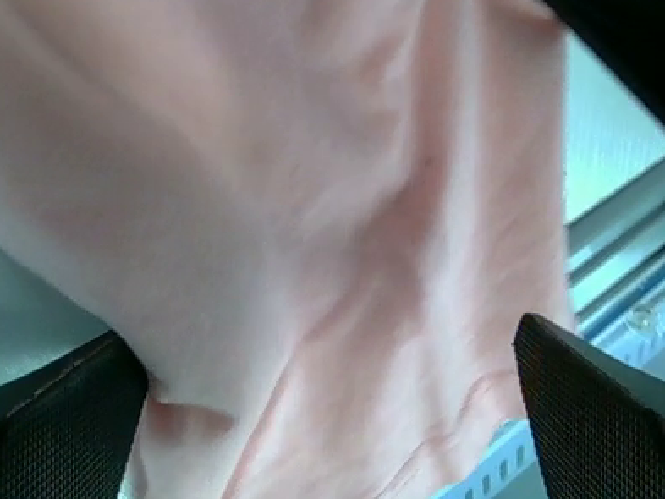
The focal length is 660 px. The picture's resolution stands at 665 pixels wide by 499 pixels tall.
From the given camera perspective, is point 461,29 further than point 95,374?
Yes

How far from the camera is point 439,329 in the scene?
0.628ft

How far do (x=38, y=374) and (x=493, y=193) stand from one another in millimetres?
129

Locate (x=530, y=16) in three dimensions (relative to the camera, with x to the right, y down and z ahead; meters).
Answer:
(0.049, -0.058, 0.164)

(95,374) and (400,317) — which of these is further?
(400,317)

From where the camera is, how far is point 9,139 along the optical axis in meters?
0.109

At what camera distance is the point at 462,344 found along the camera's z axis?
0.207 m

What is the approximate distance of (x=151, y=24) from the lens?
0.385 ft

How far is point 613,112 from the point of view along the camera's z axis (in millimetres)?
227

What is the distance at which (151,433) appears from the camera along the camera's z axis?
151 mm

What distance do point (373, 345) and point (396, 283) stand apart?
1.9cm

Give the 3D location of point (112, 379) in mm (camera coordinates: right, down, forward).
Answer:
(-42, 25, 126)

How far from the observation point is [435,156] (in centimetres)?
16.9

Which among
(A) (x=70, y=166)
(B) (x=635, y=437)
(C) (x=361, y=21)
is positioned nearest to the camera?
(B) (x=635, y=437)

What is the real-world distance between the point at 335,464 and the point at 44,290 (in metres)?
0.098

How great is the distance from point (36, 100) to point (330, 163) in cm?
6.6

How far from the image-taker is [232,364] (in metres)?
0.150

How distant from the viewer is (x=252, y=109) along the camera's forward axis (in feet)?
0.452

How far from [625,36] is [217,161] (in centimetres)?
8.7

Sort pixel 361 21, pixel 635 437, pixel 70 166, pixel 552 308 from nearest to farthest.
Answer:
pixel 635 437 < pixel 70 166 < pixel 361 21 < pixel 552 308

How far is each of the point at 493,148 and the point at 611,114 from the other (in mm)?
73

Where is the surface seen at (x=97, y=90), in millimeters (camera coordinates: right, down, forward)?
(-41, -28, 116)
